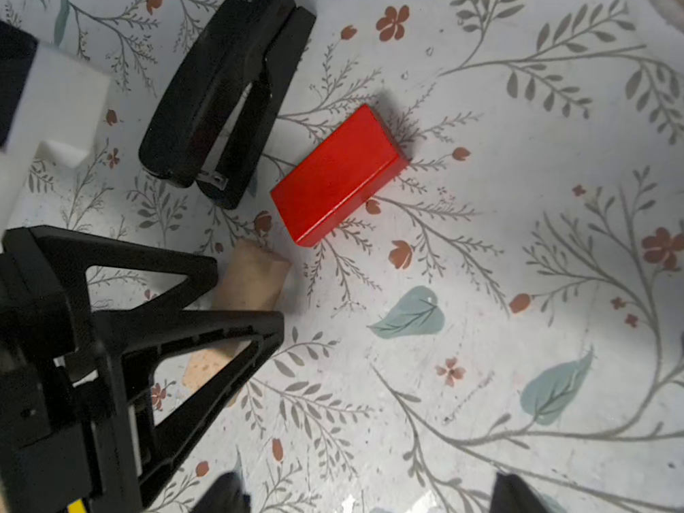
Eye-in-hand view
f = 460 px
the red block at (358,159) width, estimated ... 3.2 centimetres
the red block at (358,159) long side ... 6.0 centimetres
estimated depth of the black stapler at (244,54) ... 20.5 centimetres
